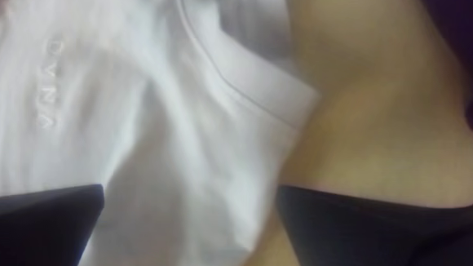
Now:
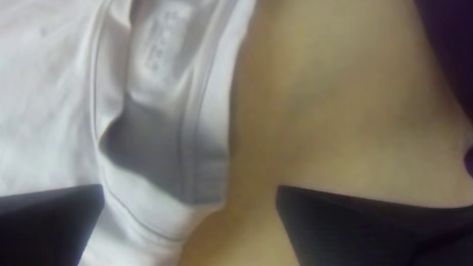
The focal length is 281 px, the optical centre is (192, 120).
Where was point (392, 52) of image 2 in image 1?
[380, 4]
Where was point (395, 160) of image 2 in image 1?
[392, 112]
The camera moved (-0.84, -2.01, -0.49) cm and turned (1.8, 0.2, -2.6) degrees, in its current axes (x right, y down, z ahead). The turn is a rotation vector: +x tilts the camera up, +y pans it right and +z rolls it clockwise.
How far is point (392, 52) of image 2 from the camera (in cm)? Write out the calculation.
In image 1: (380, 4)
Lens distortion: too large to triangulate
Depth by eye ≈ 14.7 cm
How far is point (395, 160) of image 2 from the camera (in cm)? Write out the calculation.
In image 1: (392, 112)
Lens distortion: too large to triangulate
Depth by eye ≈ 14.0 cm
